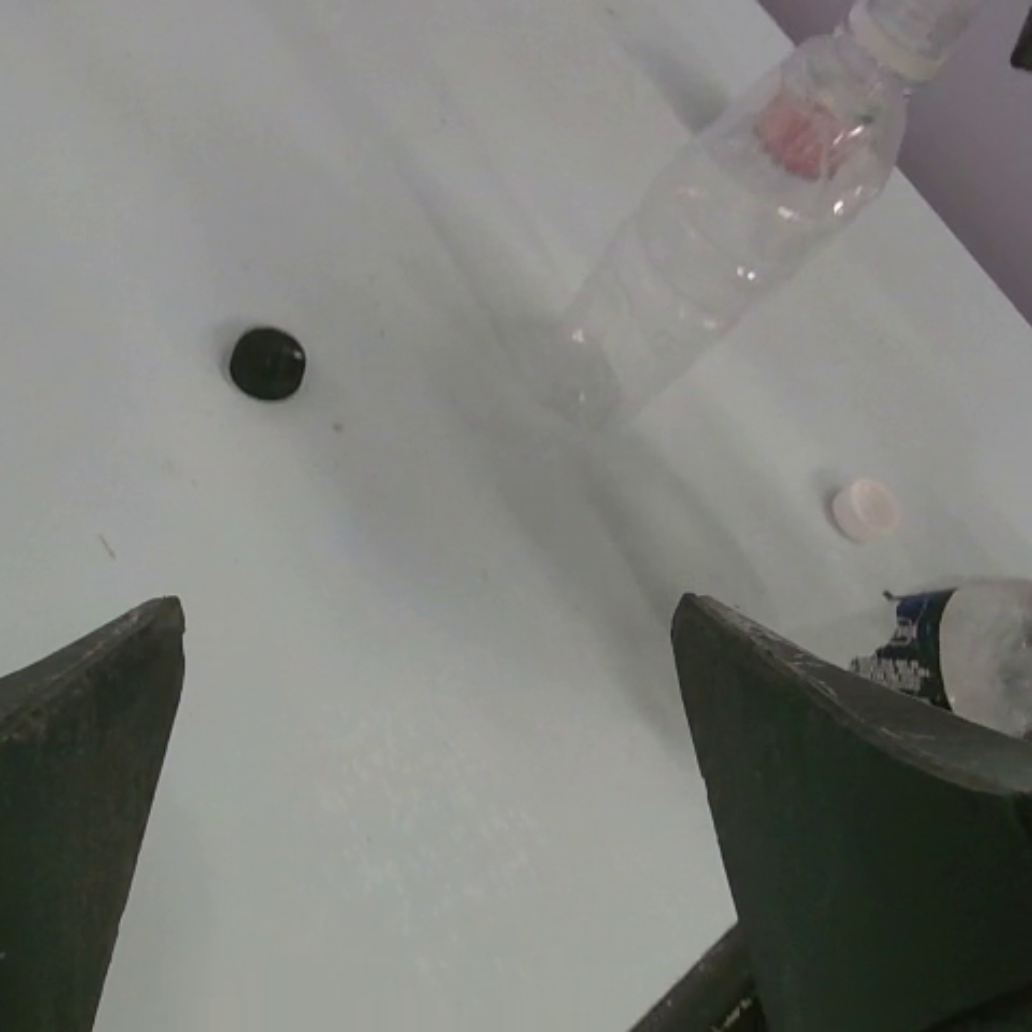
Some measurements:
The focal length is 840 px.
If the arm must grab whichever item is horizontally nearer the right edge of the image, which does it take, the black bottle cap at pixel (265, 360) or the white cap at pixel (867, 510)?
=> the white cap
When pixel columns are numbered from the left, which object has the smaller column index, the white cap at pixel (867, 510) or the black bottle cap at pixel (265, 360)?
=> the black bottle cap
